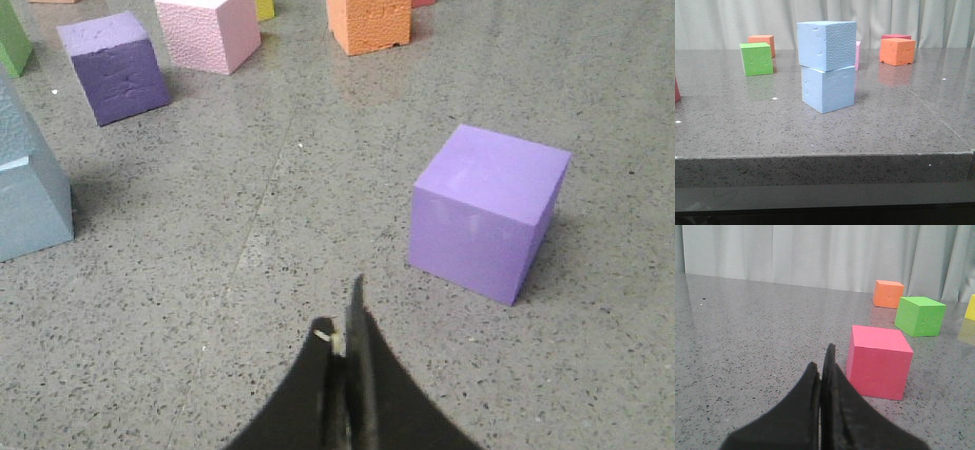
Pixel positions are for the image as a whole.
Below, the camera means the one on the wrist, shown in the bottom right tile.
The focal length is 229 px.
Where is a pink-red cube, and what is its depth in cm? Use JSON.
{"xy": [878, 361], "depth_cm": 24.0}
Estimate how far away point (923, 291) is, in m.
0.743
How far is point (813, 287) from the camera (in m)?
0.747
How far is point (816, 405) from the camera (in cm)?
8.7
